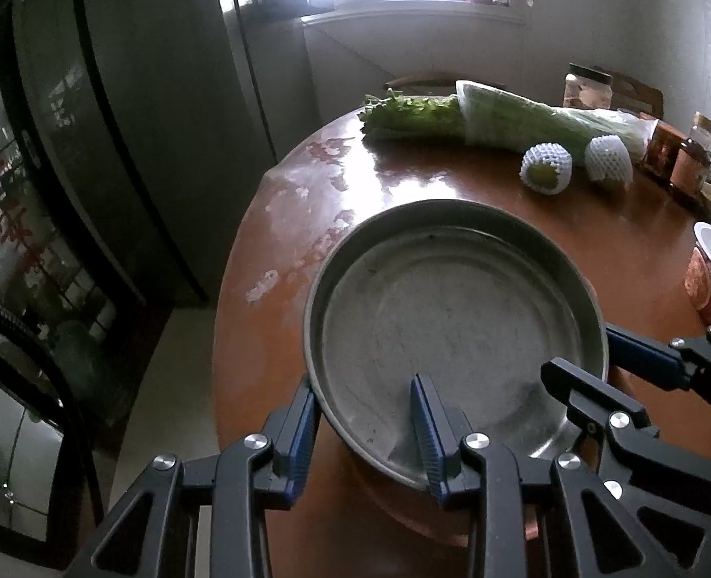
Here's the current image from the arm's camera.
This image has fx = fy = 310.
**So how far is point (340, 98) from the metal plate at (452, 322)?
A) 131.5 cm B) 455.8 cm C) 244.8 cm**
A

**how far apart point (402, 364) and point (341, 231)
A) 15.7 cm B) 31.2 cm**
A

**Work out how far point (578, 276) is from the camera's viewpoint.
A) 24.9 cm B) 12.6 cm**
B

